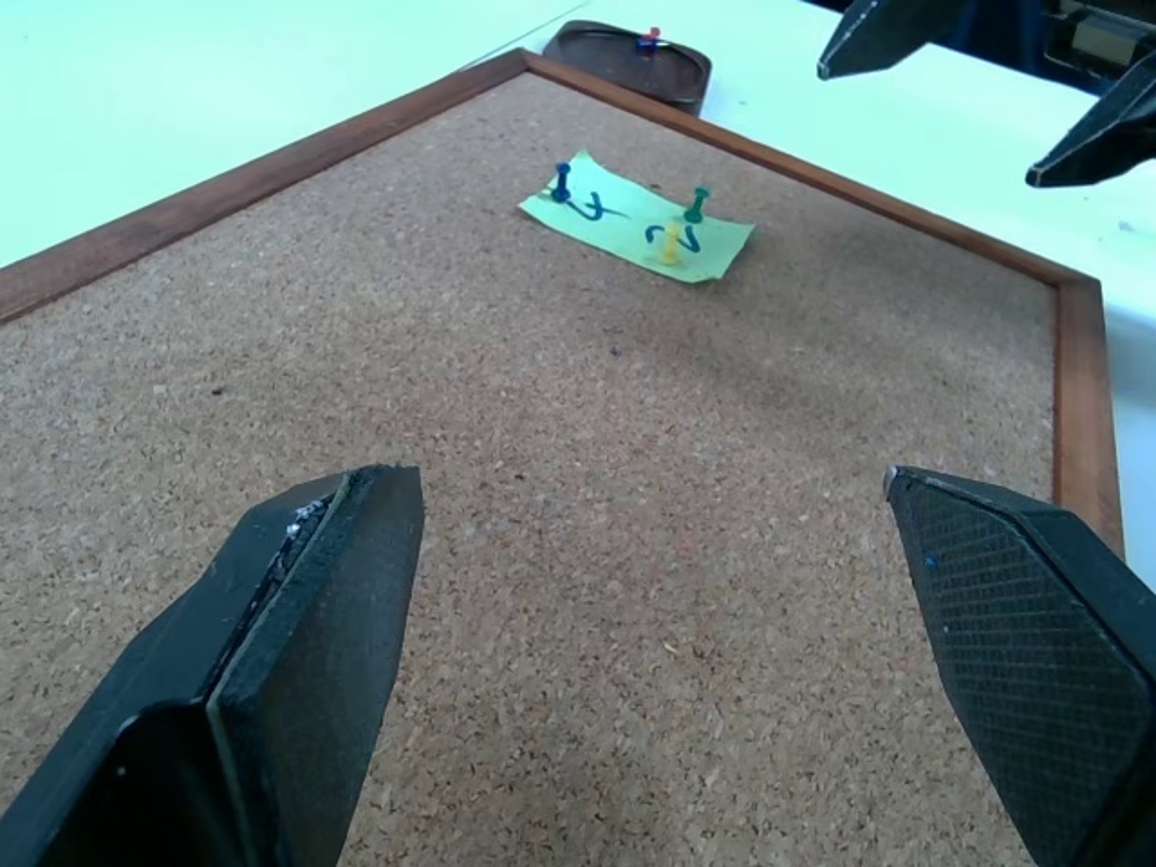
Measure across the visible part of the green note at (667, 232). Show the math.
Actual size ≈ 6.7 cm
Opposite edges: (570, 191), (732, 261)
Size in the image = √((732 - 570)² + (261 - 191)²) = 176 px
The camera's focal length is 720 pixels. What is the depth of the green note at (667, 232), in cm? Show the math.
Distance from the camera = focal length · actual size / size in the image = 720 · 6.7 / 176 = 27.4 cm
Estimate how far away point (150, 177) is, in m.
0.240
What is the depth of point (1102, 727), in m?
0.062
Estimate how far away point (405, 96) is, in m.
0.299
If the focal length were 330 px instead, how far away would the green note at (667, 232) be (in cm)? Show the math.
Distance from the camera = focal length · actual size / size in the image = 330 · 6.7 / 176 = 12.6 cm
